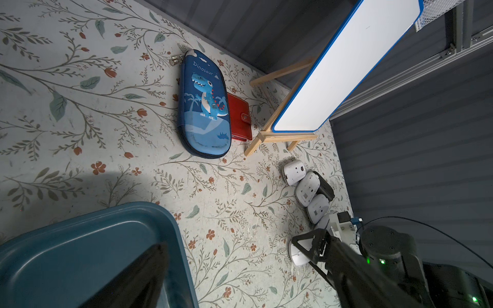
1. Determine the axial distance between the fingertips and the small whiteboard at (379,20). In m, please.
0.284 metres
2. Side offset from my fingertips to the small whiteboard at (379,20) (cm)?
right by 21.9 centimetres
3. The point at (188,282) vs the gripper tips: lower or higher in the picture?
lower
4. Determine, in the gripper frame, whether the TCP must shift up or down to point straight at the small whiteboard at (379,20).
up
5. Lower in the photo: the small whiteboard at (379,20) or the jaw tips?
the jaw tips
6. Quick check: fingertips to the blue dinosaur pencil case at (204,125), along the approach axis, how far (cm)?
25.4 centimetres
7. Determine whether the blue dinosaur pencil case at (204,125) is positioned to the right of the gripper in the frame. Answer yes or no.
no
